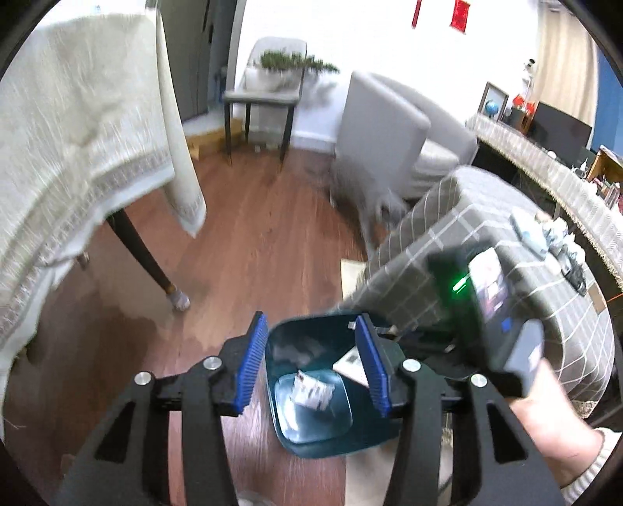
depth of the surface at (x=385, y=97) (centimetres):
81.1
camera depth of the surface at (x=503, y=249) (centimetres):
19.6
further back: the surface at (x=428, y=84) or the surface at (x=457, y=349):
surface at (x=428, y=84)
